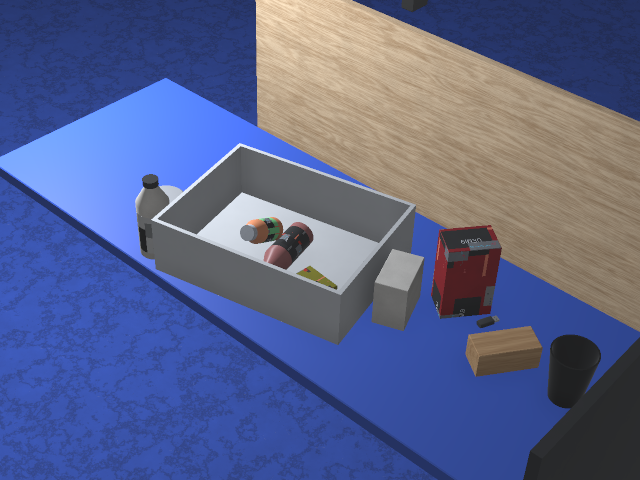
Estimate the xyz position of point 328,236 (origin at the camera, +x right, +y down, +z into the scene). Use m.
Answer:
(0.017, -0.007, 2.082)

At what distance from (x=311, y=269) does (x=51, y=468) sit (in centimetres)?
90.7

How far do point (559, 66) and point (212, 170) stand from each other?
2.291 meters

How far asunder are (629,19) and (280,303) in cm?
296.2

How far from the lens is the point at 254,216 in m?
2.127

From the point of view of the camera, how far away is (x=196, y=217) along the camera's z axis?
6.734 ft

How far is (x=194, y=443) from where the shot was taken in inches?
98.25

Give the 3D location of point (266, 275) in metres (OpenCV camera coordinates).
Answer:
(-0.095, 0.063, 1.842)

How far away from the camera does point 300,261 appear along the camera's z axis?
6.626ft

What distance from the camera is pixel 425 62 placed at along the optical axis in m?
2.393

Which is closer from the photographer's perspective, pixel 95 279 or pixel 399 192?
pixel 399 192

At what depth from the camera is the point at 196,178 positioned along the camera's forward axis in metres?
2.230

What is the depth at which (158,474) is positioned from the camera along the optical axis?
95.32 inches

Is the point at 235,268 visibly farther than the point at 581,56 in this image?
No

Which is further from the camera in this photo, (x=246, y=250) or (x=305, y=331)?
(x=246, y=250)

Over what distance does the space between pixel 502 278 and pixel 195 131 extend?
31.64 inches

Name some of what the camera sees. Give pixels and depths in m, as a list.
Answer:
- cup (567, 378): 1.691 m
- bottle (289, 245): 1.978 m

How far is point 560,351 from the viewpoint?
174.5 centimetres
